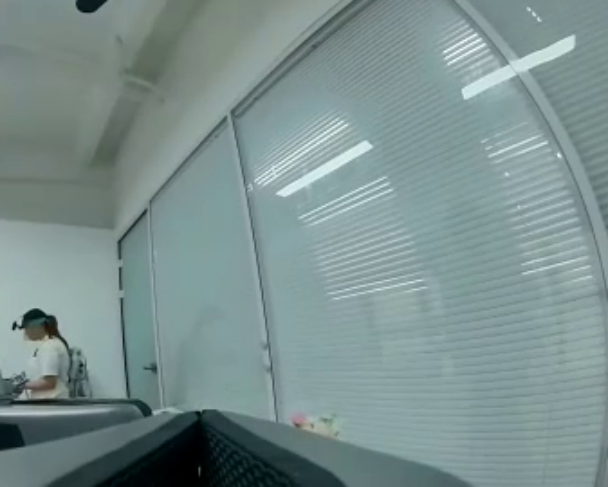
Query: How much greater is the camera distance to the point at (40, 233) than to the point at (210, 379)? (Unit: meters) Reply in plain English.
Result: Looks like 0.66 m.
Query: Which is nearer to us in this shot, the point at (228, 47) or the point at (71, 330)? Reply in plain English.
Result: The closer one is the point at (228, 47).
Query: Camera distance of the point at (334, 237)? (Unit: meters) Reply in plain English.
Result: Roughly 1.17 m from the viewpoint.
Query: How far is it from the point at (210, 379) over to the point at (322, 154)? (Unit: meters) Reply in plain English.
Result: Estimated: 1.47 m.
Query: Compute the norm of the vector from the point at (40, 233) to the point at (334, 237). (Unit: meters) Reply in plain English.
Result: approx 3.31 m
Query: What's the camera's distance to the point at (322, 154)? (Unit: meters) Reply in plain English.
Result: Maybe 1.24 m.
